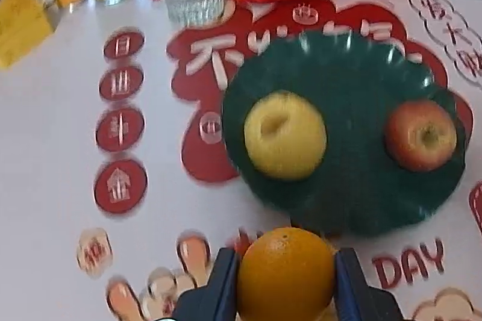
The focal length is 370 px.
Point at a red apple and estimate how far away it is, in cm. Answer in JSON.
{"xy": [421, 132], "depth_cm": 30.5}
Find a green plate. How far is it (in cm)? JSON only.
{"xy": [354, 77], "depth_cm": 39.2}
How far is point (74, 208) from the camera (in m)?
0.315
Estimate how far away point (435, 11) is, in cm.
48.8
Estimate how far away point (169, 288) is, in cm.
28.4
